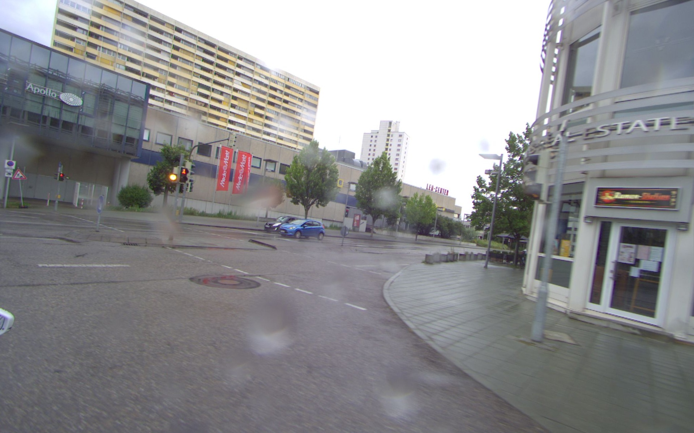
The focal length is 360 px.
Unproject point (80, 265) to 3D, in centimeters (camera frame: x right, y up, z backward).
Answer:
(-536, -76, -714)

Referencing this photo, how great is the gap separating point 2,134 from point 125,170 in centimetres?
932

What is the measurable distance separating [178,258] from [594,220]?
1072 centimetres

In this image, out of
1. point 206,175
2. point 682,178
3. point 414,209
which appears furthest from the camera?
point 414,209

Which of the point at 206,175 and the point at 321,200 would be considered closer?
the point at 321,200

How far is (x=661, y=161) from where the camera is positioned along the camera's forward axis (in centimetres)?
732

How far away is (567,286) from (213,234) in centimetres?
1656

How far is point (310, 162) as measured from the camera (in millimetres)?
37074

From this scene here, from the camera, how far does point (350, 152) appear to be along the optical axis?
7285cm

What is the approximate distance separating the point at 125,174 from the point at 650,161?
41345 millimetres

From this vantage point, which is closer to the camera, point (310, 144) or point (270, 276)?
point (270, 276)

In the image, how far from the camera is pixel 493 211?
2432cm

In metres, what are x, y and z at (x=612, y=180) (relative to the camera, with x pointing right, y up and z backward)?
(6.10, 1.02, -8.23)

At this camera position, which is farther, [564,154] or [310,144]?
[310,144]

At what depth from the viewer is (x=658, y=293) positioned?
29.9 feet

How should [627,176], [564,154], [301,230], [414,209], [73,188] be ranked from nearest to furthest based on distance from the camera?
[564,154]
[627,176]
[301,230]
[73,188]
[414,209]

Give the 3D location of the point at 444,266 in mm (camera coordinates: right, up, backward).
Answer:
(4740, -1915, -17700)

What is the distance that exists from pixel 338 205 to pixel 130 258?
174 feet

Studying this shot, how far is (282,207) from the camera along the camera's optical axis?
5404 cm

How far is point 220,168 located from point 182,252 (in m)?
32.0

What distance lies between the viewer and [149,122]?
41231 millimetres

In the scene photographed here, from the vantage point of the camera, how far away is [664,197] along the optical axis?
24.2ft

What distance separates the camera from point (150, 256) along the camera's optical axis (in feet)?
30.9
